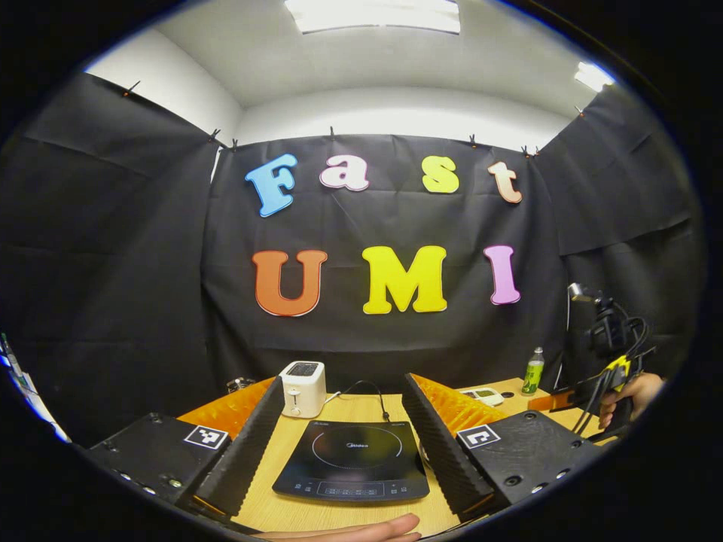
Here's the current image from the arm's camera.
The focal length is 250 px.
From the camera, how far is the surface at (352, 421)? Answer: about 565 millimeters
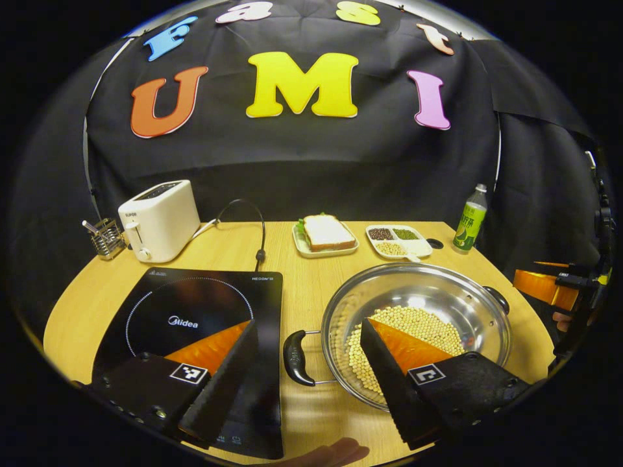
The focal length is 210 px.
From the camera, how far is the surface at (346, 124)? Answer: about 545 millimeters
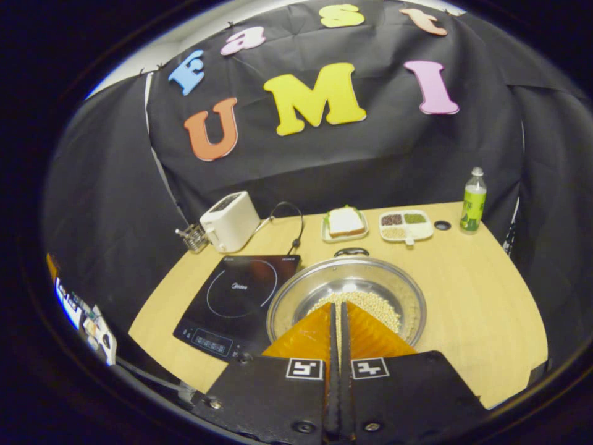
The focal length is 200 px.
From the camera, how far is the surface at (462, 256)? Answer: about 365 millimeters
